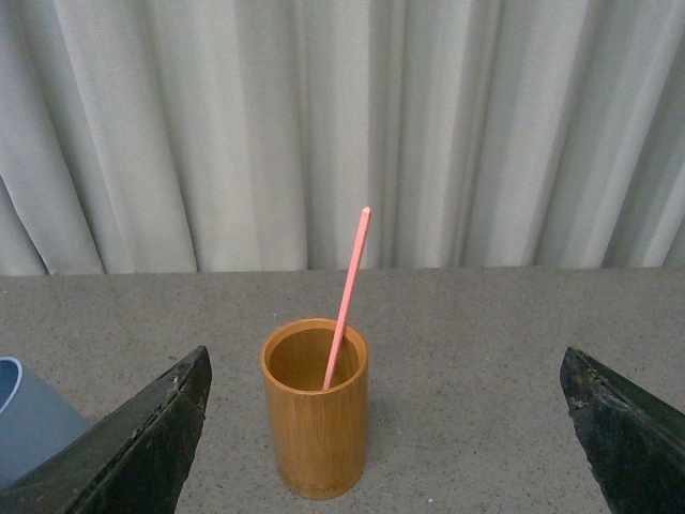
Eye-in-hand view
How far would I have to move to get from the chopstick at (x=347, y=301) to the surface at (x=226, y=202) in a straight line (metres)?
0.342 metres
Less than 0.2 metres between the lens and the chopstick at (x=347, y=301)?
no
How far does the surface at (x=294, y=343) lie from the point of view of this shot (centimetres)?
34.9 centimetres
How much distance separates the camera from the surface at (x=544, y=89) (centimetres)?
54.3 centimetres
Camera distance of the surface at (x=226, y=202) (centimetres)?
60.7 centimetres
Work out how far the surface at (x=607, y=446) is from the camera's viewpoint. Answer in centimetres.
8.4 centimetres
